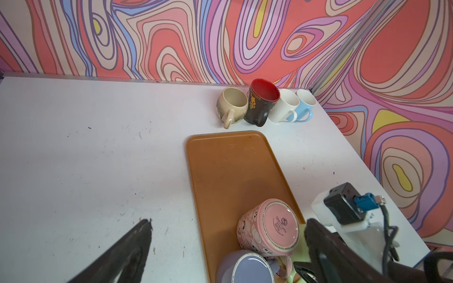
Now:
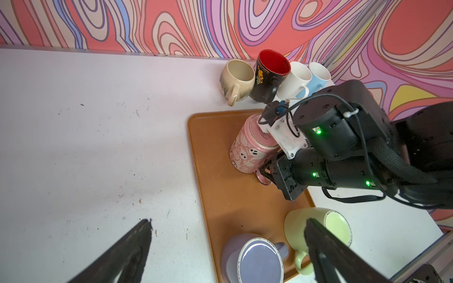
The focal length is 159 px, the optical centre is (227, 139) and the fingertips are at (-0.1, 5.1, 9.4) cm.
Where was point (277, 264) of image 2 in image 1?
[268, 277]
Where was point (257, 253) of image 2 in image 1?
[250, 267]
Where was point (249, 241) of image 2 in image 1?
[242, 257]
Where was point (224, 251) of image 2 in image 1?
[219, 268]
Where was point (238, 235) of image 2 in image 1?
[232, 252]
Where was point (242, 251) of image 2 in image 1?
[236, 266]
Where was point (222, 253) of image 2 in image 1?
[217, 270]
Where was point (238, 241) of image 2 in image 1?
[232, 257]
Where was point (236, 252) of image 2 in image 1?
[230, 268]
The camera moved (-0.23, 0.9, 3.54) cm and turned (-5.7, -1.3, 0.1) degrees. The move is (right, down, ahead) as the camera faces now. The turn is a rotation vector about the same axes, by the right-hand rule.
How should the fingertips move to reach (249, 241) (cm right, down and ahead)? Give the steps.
In image 1: (242, 257)
Lens distortion: small
Without the rotation = (242, 257) rotated by (5.7, 1.3, -0.1) degrees = (245, 234)
Shift in y = 234 - 241 = -7 px, too small to triangulate
Depth: about 24.4 cm
Right of the camera: about 3.2 cm
Down from the camera: about 14.8 cm
Offset = (right, down, depth) - fingertips = (3.2, 14.8, 24.4) - (-0.1, 5.1, 9.4) = (3.3, 9.7, 15.0) cm
Between the fingers? no
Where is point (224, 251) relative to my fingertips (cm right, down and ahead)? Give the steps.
In image 1: (219, 268)
Lens distortion: small
Without the rotation = (219, 268) rotated by (5.7, 1.3, -0.1) degrees = (223, 244)
Shift in y = 244 - 251 = -7 px, too small to triangulate
Depth: about 29.2 cm
Right of the camera: about -0.7 cm
Down from the camera: about 19.3 cm
Offset = (right, down, depth) - fingertips = (-0.7, 19.3, 29.2) - (-0.1, 5.1, 9.4) = (-0.6, 14.2, 19.8) cm
Between the fingers? no
